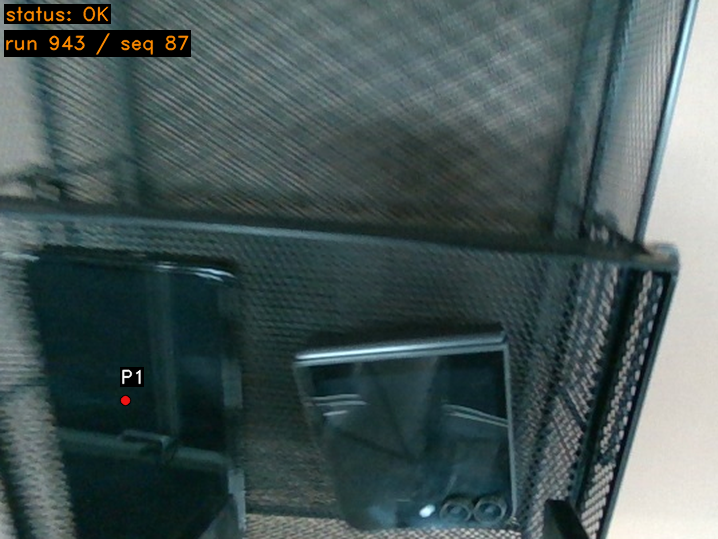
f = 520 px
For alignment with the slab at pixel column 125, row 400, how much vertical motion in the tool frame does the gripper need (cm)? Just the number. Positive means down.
-1.8
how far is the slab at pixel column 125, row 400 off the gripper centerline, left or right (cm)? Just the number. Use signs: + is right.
-12.2
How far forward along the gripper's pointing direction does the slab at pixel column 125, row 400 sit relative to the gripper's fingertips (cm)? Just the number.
6.6
